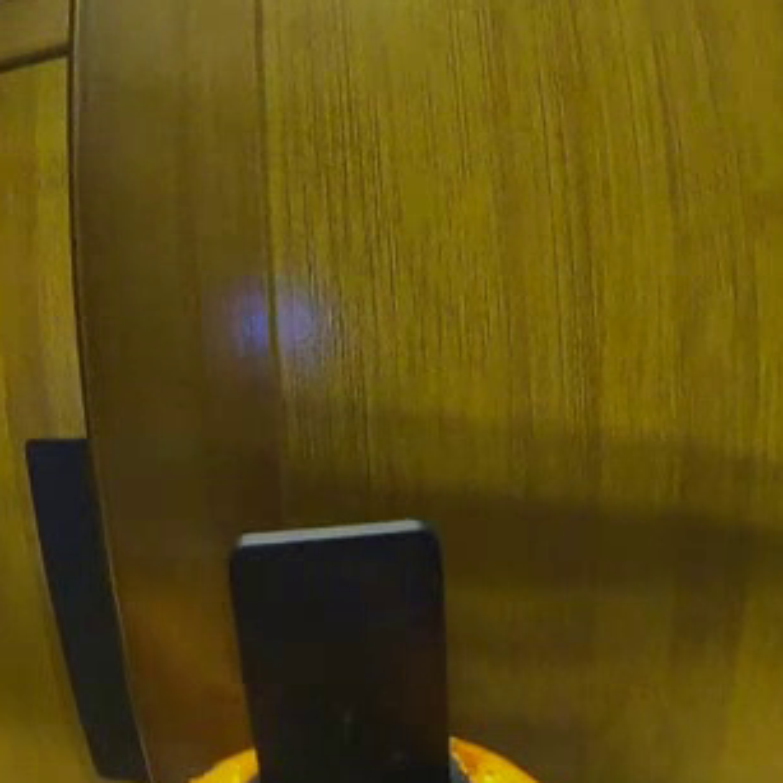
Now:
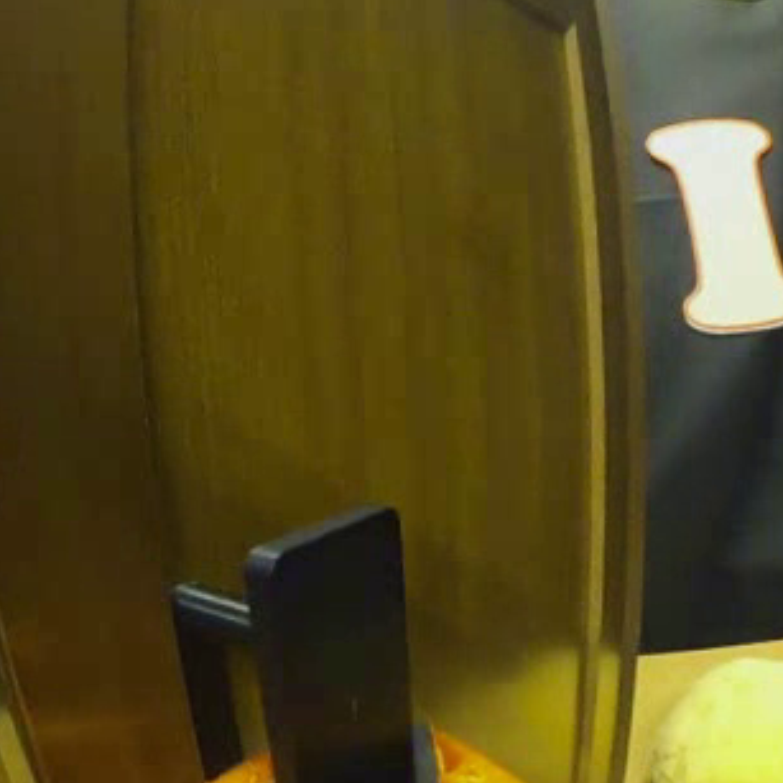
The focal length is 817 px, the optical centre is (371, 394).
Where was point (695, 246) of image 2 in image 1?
out of view
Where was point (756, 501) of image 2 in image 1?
out of view
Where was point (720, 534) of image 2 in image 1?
out of view
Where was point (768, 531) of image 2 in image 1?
out of view
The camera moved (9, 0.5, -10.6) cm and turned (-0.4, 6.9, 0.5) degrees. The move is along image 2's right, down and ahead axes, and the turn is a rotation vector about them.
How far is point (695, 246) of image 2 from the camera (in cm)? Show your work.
In image 1: out of view, so can't triangulate
Depth by eye ≈ 96.7 cm
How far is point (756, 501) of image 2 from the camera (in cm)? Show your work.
In image 1: out of view, so can't triangulate
Depth by eye ≈ 100.5 cm
